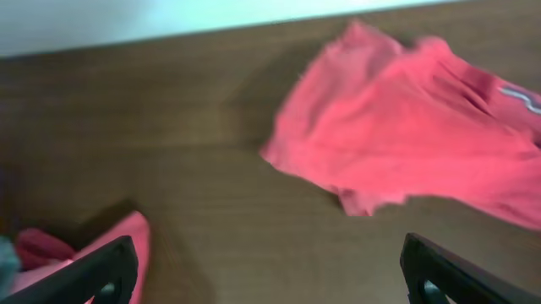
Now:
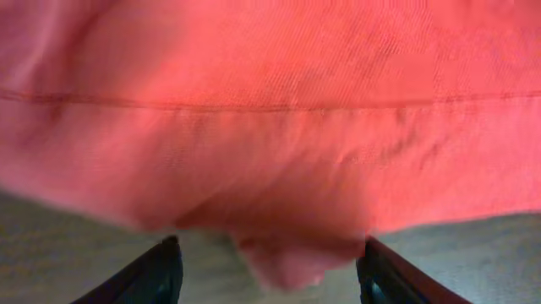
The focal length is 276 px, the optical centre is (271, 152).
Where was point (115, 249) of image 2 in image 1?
[286, 202]
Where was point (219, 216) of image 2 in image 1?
[332, 193]
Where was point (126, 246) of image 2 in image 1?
[291, 201]
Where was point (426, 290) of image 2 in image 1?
on the gripper
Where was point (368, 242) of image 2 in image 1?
on the gripper
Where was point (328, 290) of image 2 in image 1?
[375, 232]
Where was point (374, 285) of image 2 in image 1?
on the gripper
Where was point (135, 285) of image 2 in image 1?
on the gripper
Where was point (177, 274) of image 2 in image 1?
on the gripper
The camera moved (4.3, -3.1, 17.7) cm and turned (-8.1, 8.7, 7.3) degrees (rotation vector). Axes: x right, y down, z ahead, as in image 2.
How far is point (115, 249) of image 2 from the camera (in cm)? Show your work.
In image 1: (286, 202)
Lens distortion: small
With the camera's turn undone = (286, 202) rotated by (8.1, -8.7, -7.3) degrees = (248, 163)
Disparity in x = 248 − 115 = 133 px
Pixels from centre = 248 − 271 = -23 px
Depth = (focal length × move right − pixels from centre × move ahead) ÷ disparity = (276 × 4.3 − (-23) × 17.7) ÷ 133 = (1186.8 − (-407.1)) ÷ 133 = 1593.9 ÷ 133 = 12.0 cm
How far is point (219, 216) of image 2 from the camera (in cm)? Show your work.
In image 1: (332, 193)
Lens distortion: small
With the camera's turn undone = (332, 193) rotated by (8.1, -8.7, -7.3) degrees = (291, 148)
Disparity in x = 291 − 219 = 72 px
Pixels from centre = 291 − 271 = 20 px
Depth = (focal length × move right − pixels from centre × move ahead) ÷ disparity = (276 × 4.3 − 20 × 17.7) ÷ 72 = (1186.8 − 354) ÷ 72 = 832.8 ÷ 72 = 11.6 cm
